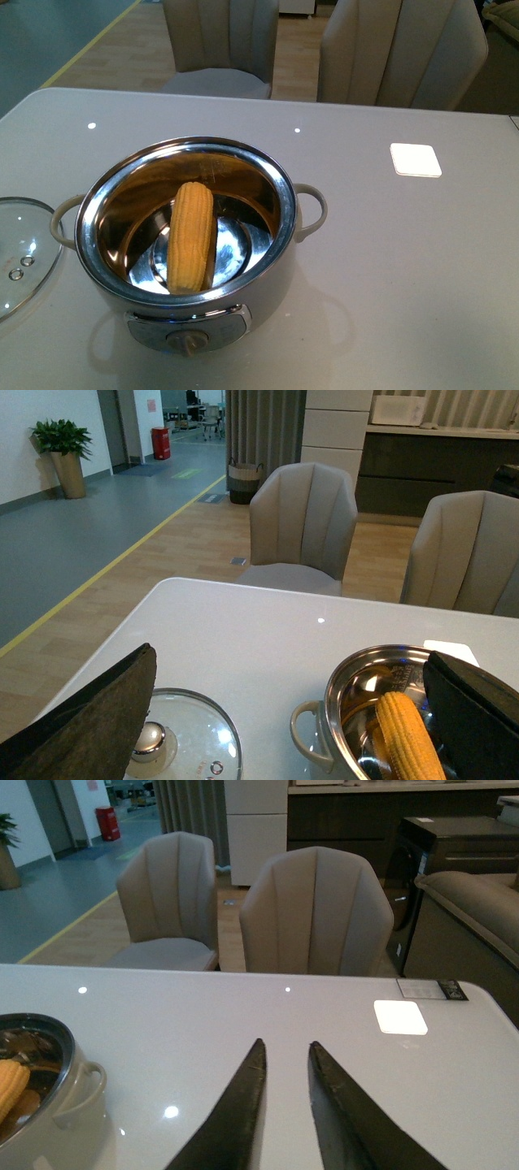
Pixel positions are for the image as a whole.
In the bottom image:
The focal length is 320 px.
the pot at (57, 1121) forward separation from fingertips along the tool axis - 13.7 cm
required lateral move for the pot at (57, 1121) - left
